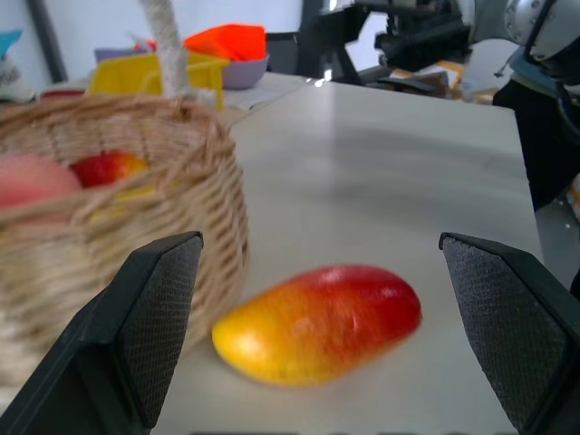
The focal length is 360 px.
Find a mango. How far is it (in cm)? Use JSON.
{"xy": [318, 322], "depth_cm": 17.2}
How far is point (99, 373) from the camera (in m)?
0.058
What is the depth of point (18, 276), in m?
0.134
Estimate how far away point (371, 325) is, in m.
0.177
